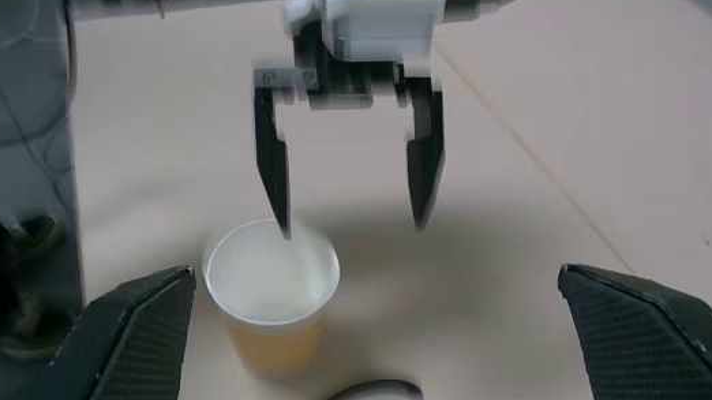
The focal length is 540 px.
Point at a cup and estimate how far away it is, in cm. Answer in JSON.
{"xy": [270, 284], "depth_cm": 35.0}
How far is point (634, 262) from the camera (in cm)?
43.1
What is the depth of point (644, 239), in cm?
44.8
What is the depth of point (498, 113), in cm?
54.9
